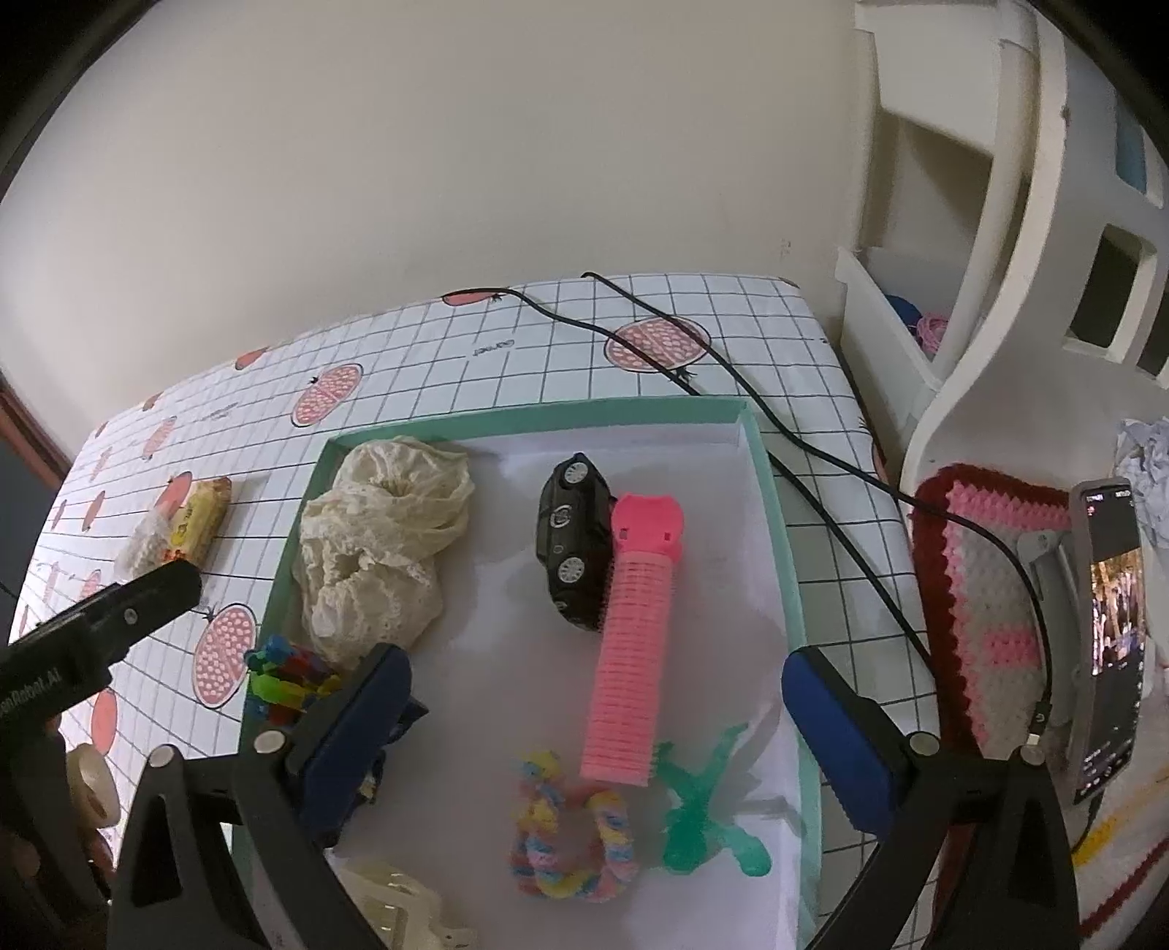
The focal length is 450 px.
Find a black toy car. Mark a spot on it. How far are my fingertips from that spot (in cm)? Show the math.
Where the fingertips would meet: at (583, 625), depth ~ 12.9 cm
Black toy car: at (570, 541), depth ~ 16.1 cm
Forward = object depth - fingertip depth = 16.1 - 12.9 = 3.2 cm
Right of the fingertips ~ -0.4 cm
Down from the fingertips ~ -2.2 cm
Straight-line distance = sqrt(forward**2 + right**2 + down**2) = sqrt(3.2**2 + (-0.4)**2 + (-2.2)**2) = 3.9 cm
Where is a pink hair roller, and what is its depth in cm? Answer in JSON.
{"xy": [633, 644], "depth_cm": 14.2}
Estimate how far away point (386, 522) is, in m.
0.180
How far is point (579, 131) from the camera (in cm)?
26.2
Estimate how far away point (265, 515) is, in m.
0.235
